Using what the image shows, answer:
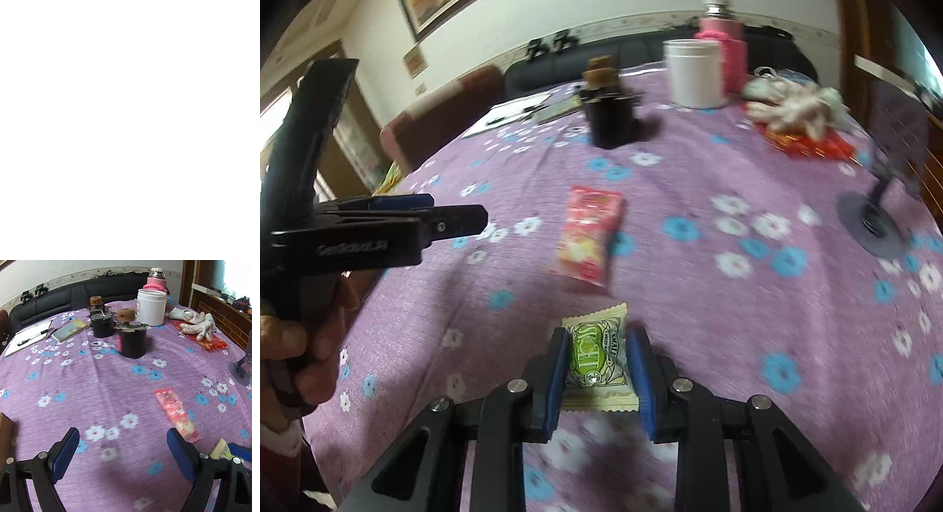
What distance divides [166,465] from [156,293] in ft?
1.279

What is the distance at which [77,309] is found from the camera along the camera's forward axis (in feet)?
3.384

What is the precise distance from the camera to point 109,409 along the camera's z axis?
0.183m

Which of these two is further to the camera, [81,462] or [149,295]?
[149,295]

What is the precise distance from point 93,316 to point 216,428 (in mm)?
355

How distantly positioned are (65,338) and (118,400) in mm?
251

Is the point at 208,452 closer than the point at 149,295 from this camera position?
Yes

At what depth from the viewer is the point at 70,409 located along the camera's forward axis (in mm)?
182

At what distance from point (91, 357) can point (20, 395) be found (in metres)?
0.171

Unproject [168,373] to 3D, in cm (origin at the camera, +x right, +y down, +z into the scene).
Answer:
(7.9, -2.4, 22.7)

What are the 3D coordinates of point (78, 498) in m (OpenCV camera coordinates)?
(-0.059, 0.138, 0.103)

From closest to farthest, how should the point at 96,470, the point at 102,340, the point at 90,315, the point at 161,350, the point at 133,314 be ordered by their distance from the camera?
the point at 96,470 → the point at 133,314 → the point at 161,350 → the point at 102,340 → the point at 90,315

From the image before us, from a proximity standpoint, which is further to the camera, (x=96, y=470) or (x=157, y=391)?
(x=157, y=391)

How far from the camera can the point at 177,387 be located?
20.9cm

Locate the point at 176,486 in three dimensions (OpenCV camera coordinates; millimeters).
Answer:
(65, 124, 114)

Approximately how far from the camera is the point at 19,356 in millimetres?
284

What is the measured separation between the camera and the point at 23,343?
326 millimetres

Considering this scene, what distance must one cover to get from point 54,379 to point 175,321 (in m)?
0.392

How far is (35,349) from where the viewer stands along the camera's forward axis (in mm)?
301

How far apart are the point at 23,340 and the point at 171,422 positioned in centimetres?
50.9

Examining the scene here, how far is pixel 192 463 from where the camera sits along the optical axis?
6.0cm

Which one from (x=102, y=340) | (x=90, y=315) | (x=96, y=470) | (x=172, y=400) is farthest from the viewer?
(x=90, y=315)

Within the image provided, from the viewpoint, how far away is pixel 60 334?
329 mm
